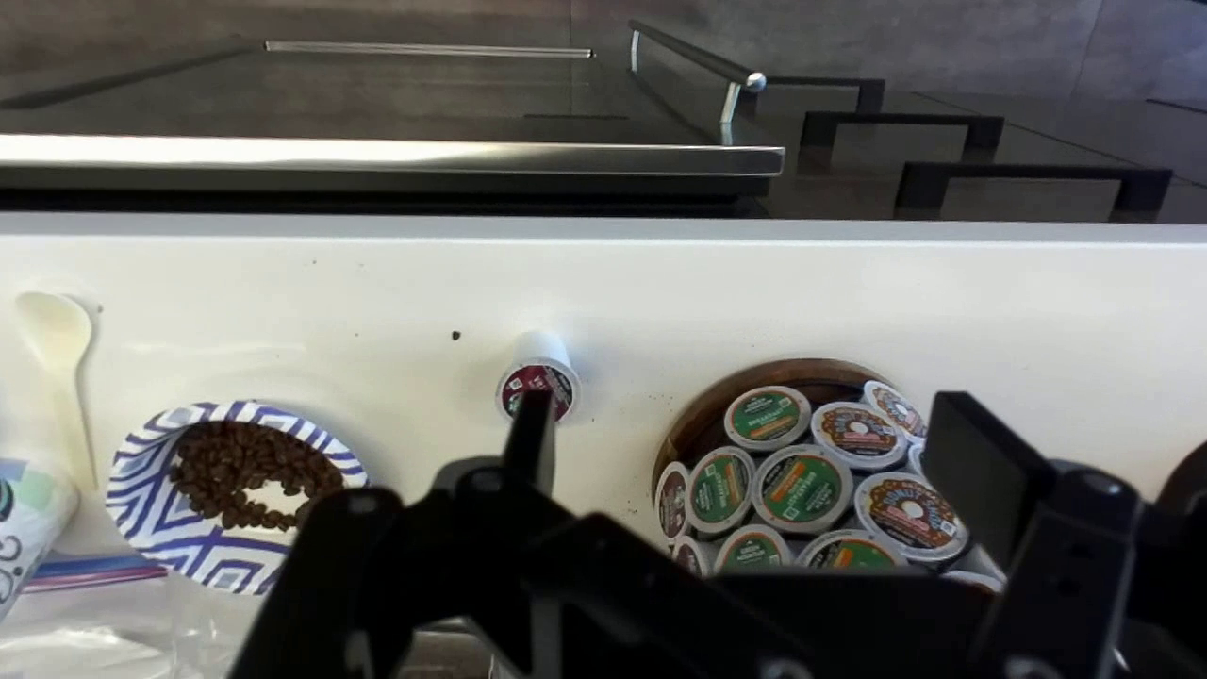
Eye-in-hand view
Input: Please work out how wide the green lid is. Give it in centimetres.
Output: 4.9 cm.
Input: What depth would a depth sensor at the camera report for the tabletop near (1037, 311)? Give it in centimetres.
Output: 44.4 cm.
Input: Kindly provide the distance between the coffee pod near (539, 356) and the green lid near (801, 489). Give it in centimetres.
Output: 15.4 cm.
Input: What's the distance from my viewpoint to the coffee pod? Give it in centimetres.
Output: 38.1 cm.
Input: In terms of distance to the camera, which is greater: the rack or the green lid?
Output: The rack.
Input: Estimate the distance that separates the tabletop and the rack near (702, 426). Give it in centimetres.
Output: 22.7 cm.
